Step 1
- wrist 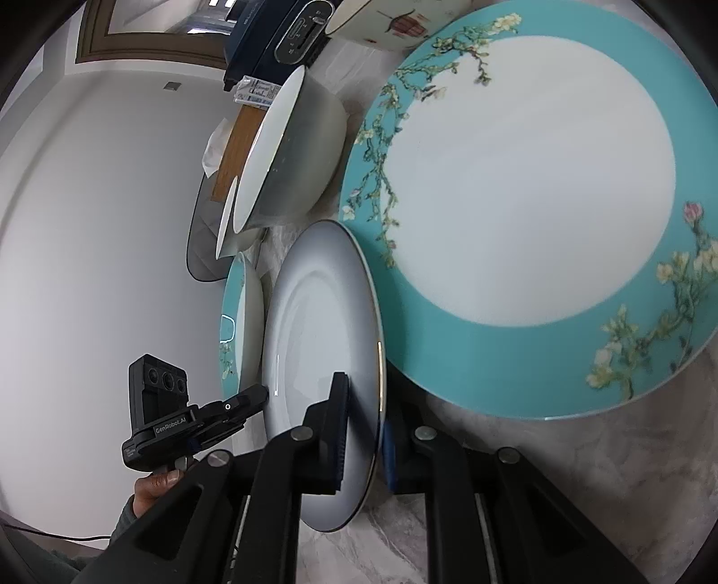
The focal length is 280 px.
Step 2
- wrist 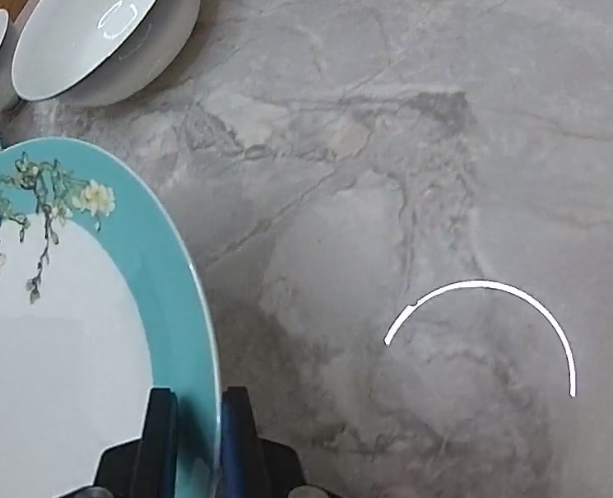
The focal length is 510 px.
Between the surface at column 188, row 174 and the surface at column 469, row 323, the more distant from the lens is the surface at column 188, row 174.
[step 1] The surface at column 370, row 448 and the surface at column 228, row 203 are 431mm apart.
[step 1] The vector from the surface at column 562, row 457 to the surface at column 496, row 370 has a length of 41mm.
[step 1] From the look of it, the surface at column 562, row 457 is 62mm from the camera.
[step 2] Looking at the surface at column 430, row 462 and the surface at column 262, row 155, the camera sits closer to the surface at column 430, row 462.
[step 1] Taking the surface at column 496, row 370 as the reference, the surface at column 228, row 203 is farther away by 314mm.
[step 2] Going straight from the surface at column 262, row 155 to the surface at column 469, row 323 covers 133mm.
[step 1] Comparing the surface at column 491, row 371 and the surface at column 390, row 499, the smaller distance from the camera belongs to the surface at column 491, row 371.
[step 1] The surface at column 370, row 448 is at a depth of 95mm.
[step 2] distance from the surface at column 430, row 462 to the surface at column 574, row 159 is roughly 133mm
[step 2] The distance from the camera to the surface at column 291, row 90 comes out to 260mm.
